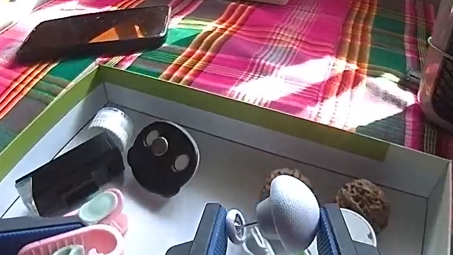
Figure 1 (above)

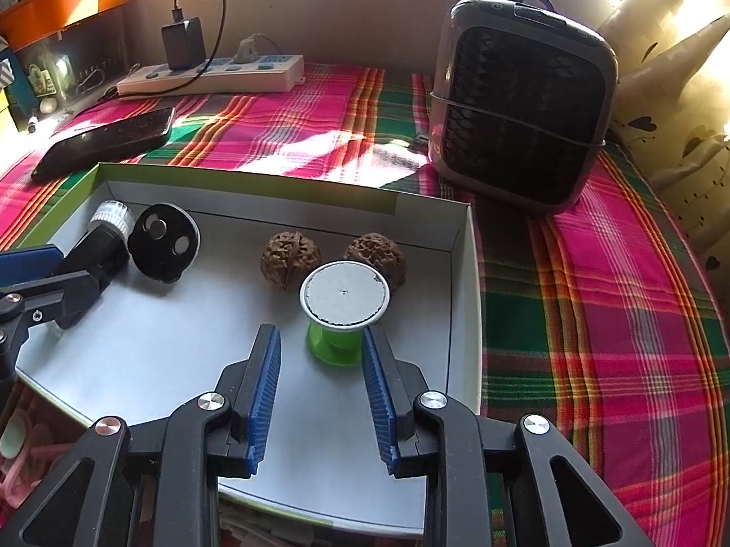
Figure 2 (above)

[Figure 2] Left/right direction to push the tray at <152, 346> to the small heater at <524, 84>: right.
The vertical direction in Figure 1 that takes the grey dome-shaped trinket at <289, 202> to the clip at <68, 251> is down.
